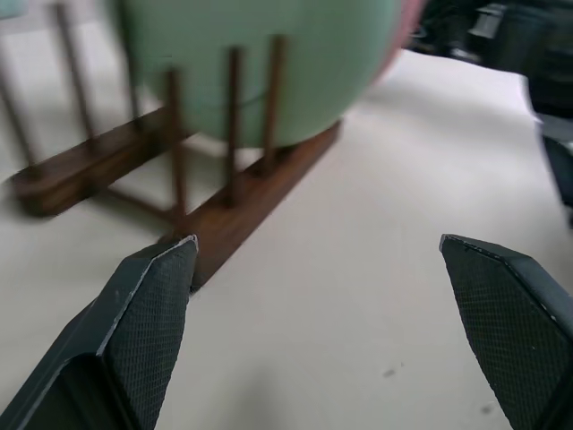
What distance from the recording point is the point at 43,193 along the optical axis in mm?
181

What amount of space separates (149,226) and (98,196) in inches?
1.65

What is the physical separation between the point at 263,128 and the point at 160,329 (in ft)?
0.468

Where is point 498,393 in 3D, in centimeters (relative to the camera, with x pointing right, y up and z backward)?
(4.5, -3.8, -7.5)

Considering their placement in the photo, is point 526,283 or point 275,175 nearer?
point 526,283

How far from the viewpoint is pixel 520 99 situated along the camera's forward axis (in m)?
0.489

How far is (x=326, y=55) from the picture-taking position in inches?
6.84

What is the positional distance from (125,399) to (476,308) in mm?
77

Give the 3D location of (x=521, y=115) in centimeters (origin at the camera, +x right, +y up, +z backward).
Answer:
(29.1, 12.7, -43.6)

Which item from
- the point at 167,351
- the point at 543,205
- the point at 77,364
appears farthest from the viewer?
the point at 543,205

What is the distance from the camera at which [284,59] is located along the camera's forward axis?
17.5 centimetres

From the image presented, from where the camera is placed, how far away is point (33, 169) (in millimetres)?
182

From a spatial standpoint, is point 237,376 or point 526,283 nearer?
point 526,283

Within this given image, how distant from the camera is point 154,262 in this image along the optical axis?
0.245 ft

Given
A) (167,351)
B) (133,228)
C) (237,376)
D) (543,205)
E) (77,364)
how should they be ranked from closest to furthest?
(77,364) < (167,351) < (237,376) < (133,228) < (543,205)

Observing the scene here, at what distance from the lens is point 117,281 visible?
0.068m

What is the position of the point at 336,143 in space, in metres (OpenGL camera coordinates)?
(0.042, 0.062, -0.301)

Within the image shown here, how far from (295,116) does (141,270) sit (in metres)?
0.151

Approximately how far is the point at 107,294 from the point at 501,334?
79 millimetres

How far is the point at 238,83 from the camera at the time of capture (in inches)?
5.92

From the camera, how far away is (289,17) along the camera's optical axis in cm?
16.7

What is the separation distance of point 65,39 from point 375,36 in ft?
0.502
